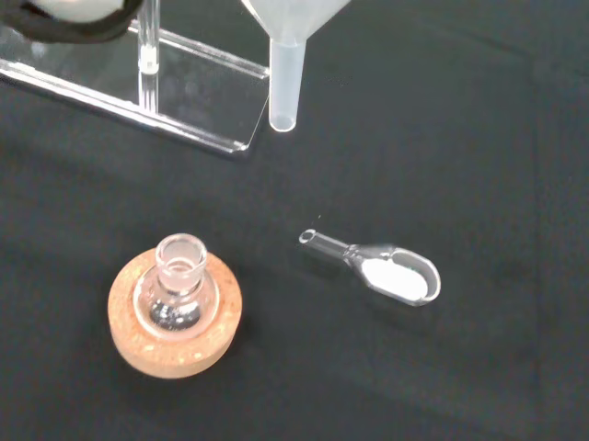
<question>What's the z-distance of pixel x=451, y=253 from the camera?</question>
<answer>17.6 inches.</answer>
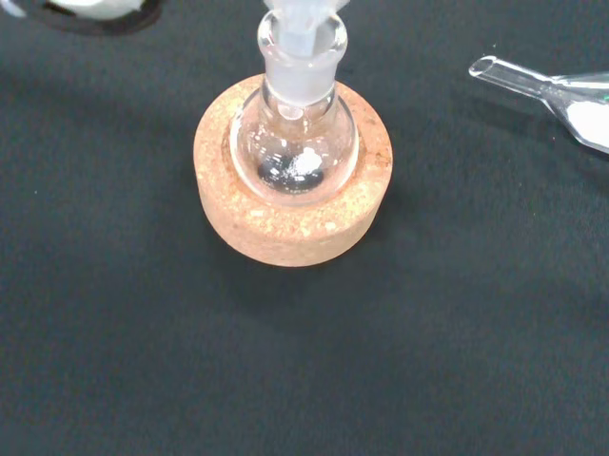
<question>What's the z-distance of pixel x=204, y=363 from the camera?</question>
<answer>8.7 inches.</answer>
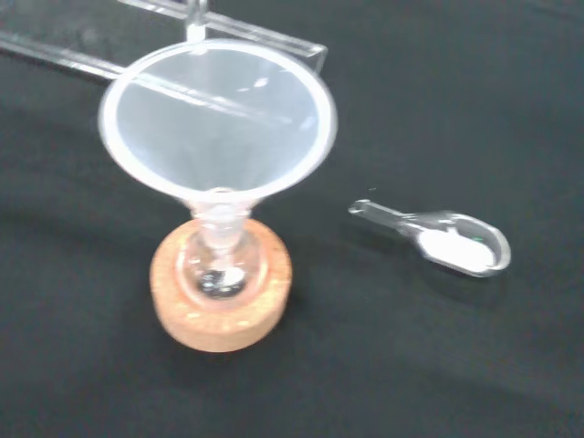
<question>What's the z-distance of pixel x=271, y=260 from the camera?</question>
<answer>12.9 inches.</answer>
